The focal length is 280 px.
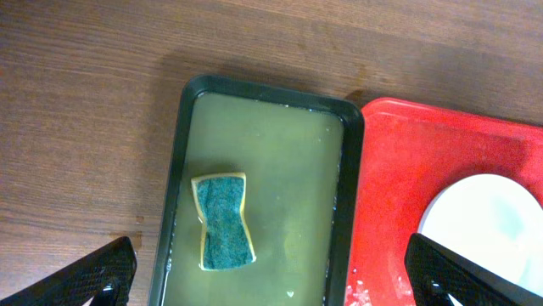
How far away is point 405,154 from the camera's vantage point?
1.114 ft

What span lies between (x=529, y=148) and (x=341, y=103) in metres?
0.294

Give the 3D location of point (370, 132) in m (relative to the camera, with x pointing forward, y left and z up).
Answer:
(0.333, -0.118, 0.026)

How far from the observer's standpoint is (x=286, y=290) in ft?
0.996

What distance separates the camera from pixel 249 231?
0.301 m

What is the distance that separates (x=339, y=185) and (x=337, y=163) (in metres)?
0.026

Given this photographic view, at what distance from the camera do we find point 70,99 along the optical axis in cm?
28.3

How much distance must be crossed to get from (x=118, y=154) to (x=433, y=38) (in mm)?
413

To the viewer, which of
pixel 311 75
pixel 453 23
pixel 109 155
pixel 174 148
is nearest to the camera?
pixel 174 148

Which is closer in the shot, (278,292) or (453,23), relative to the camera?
(278,292)

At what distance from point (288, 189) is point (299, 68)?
0.471 feet

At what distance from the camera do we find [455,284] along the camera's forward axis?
0.232 feet

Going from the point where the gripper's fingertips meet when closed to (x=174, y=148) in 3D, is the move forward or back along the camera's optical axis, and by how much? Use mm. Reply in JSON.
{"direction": "forward", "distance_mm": 167}

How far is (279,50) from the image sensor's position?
1.066 ft

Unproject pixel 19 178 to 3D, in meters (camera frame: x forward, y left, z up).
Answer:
(0.270, 0.250, -0.025)

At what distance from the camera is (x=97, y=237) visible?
0.278m

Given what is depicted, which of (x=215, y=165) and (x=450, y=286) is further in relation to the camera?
(x=215, y=165)

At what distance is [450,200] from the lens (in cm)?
34.1

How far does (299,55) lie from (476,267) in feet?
0.979

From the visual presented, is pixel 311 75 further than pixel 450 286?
Yes

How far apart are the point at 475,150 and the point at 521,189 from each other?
3.00 inches

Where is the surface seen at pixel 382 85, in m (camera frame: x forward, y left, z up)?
(0.344, -0.138, 0.085)

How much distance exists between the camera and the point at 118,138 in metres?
0.288

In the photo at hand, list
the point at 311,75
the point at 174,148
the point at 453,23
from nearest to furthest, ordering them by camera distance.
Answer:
the point at 174,148, the point at 311,75, the point at 453,23

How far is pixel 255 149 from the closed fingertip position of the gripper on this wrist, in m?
0.216

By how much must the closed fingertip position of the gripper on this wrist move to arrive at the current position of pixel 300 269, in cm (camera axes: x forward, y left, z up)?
(21.2, -3.3, -9.6)

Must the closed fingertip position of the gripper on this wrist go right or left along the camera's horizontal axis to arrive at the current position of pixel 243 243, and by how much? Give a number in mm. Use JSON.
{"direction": "left", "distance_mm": 27}
